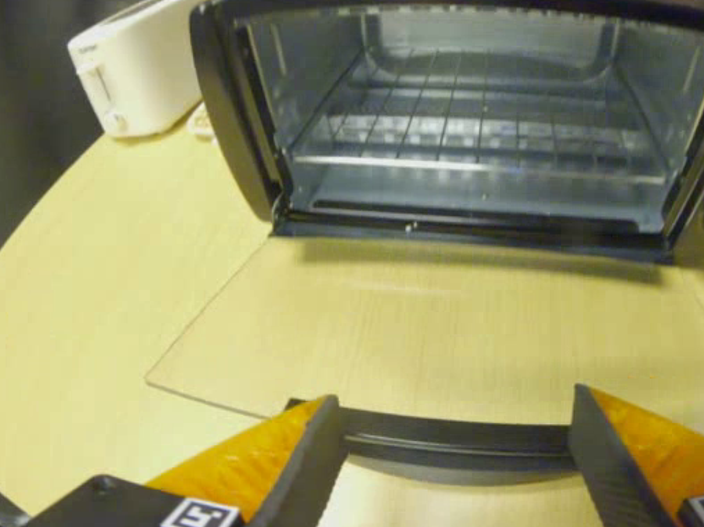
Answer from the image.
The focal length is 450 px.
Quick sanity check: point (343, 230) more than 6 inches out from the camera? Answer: Yes.
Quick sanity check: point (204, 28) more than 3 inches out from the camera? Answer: Yes.
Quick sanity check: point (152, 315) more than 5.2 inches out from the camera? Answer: Yes.
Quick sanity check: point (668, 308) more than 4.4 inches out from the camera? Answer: Yes.
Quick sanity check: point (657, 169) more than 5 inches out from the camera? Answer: Yes.
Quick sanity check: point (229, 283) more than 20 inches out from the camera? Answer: No.
